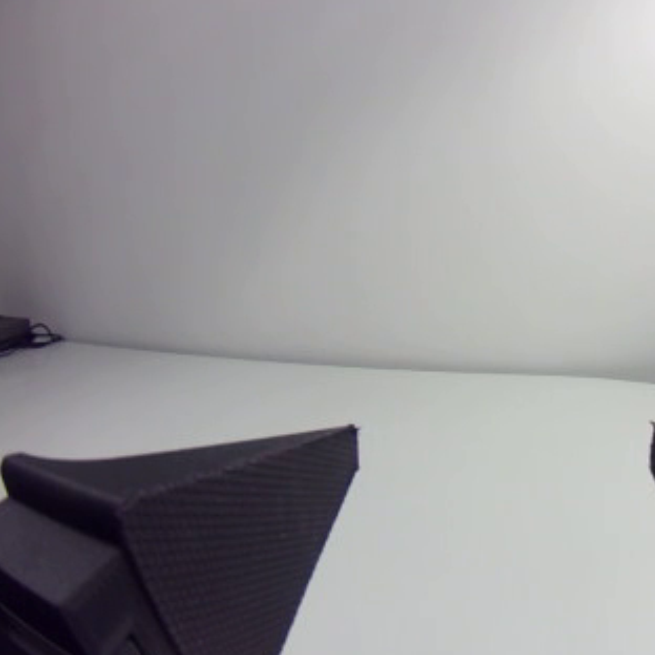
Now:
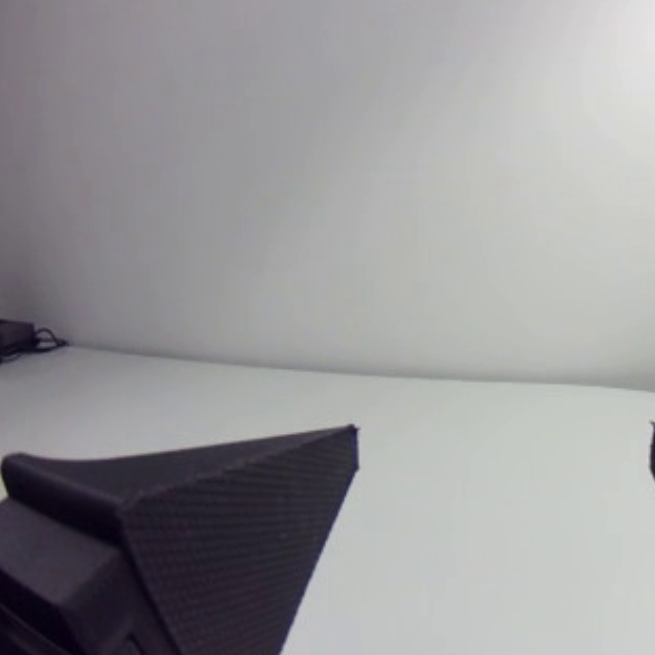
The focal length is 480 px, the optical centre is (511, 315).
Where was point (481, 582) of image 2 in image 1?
[484, 573]
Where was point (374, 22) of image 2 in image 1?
[372, 14]
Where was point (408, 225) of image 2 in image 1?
[406, 217]
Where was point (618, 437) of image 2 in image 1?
[617, 433]
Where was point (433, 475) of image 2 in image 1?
[433, 466]
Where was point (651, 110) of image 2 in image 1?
[650, 101]
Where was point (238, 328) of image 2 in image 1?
[235, 322]
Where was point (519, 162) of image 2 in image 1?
[518, 154]
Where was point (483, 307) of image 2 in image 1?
[482, 299]
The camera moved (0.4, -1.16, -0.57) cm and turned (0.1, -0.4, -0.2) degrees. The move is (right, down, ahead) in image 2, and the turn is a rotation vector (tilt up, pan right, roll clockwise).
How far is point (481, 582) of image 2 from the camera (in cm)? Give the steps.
In image 1: (484, 573)
Lens distortion: too large to triangulate
Depth by eye: about 32.5 cm
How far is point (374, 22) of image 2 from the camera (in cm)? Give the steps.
In image 1: (372, 14)
Lens distortion: too large to triangulate
Depth by eye: about 67.3 cm
